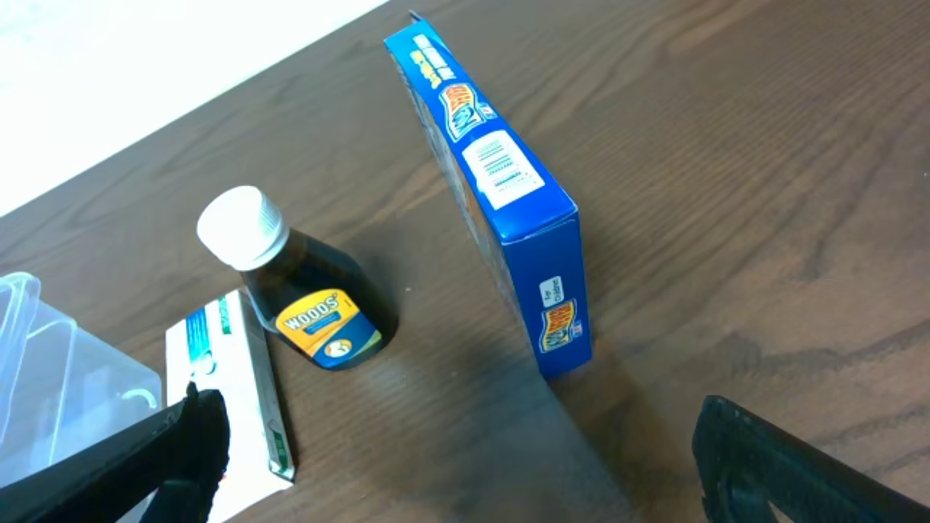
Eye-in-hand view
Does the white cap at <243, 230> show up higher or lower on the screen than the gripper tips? higher
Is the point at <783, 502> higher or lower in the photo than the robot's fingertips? lower
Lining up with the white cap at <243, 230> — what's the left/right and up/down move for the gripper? left by 86 millimetres, then up by 5 millimetres
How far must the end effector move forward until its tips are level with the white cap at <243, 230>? 100 millimetres
